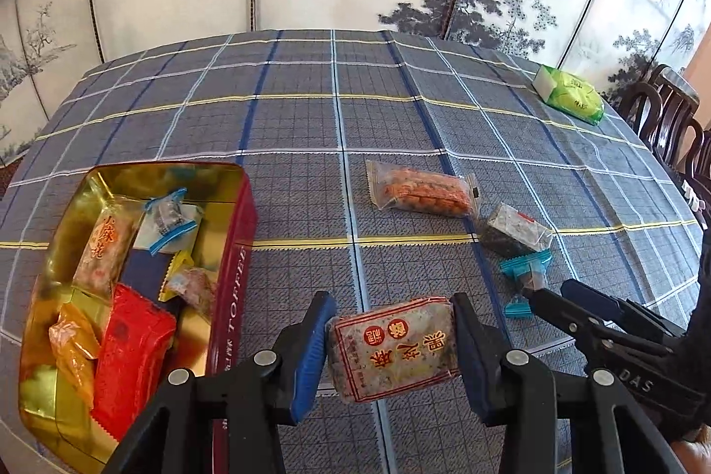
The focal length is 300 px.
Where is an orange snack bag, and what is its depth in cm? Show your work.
Position in the image: (424, 193)
Endpoints: (368, 183), (476, 200)
Span in pixels = √((476 - 368)² + (200 - 183)²) = 109 px
Real span ≈ 9.8 cm
Distance = focal length × real span / span in pixels = 300 × 9.8 / 109 = 27.0 cm
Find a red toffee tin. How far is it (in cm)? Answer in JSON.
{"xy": [232, 262], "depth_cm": 16.6}
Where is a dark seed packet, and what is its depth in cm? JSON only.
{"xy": [515, 230], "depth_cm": 24.1}
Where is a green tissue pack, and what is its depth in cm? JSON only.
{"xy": [572, 95], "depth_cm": 45.4}
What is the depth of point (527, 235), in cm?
24.1
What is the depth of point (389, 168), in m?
0.27
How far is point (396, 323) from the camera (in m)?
0.10
